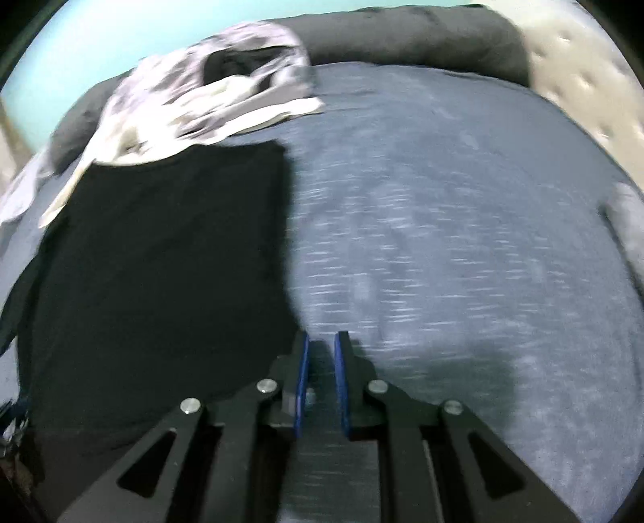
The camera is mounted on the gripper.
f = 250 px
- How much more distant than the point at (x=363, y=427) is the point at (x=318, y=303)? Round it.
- Looks like 8 cm.
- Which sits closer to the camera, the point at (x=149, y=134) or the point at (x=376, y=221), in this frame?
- the point at (x=376, y=221)
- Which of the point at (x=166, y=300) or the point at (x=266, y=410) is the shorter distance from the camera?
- The point at (x=266, y=410).
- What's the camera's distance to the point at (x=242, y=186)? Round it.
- It's roughly 18 cm from the lens.
